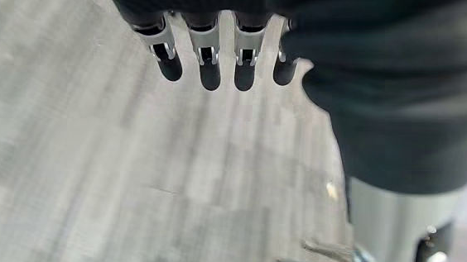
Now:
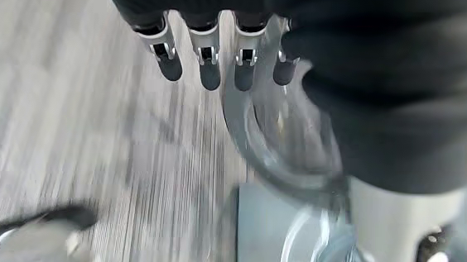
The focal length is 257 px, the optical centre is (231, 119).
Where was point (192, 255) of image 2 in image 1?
out of view
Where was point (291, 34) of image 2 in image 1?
on the gripper
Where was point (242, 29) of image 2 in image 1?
on the gripper
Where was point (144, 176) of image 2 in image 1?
[195, 245]
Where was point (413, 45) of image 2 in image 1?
on the gripper
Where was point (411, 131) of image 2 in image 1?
on the gripper
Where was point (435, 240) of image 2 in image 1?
on the gripper
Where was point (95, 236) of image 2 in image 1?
out of view
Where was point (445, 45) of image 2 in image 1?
on the gripper
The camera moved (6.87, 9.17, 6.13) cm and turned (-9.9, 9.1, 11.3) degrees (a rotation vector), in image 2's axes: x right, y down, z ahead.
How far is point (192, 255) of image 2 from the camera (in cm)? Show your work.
Match in image 1: out of view, so can't triangulate
Depth ≈ 67.2 cm
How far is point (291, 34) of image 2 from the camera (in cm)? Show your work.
Match in image 1: it moves with the camera, so can't triangulate
Depth ≈ 6.5 cm
